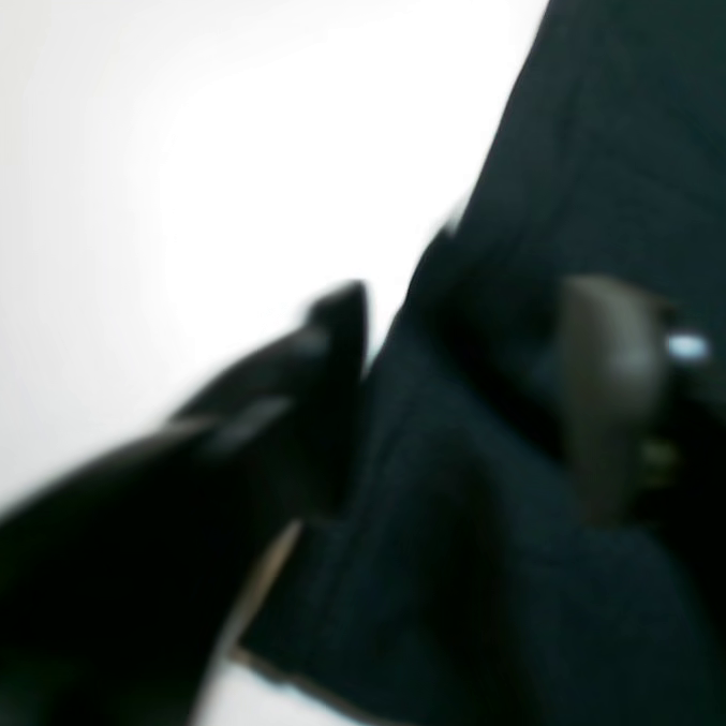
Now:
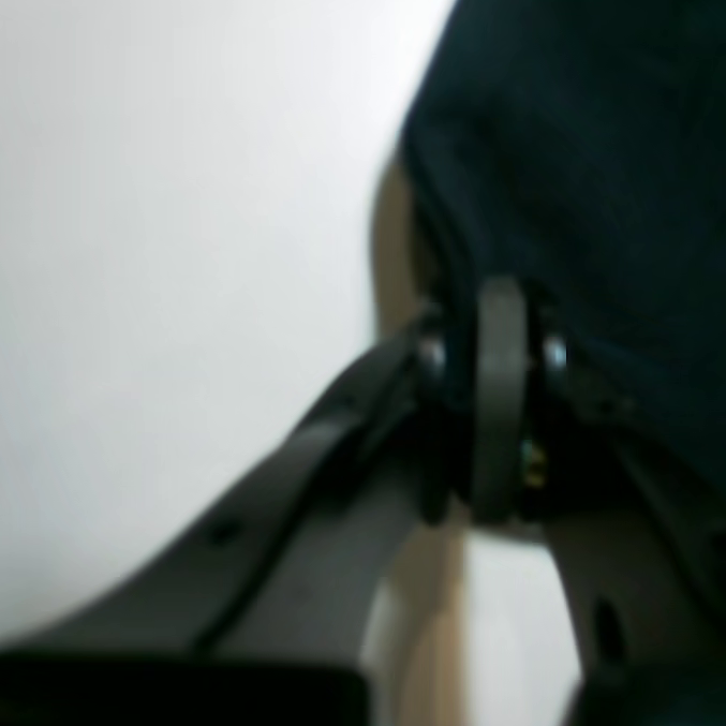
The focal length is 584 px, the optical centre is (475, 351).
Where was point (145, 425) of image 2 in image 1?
out of view
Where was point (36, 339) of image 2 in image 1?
out of view
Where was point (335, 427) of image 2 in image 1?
on the gripper
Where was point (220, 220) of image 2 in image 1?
out of view
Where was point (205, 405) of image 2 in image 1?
out of view
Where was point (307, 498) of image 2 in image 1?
on the gripper
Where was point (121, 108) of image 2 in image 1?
out of view
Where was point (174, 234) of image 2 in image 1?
out of view
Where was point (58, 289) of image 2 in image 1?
out of view
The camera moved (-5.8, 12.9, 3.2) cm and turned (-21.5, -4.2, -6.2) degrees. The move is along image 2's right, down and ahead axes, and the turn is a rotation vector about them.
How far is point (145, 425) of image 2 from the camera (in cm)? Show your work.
Same point in image 1: out of view, so can't triangulate
Depth ≈ 14.6 cm
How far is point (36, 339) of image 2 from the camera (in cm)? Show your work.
Same point in image 1: out of view, so can't triangulate
Depth ≈ 14.2 cm
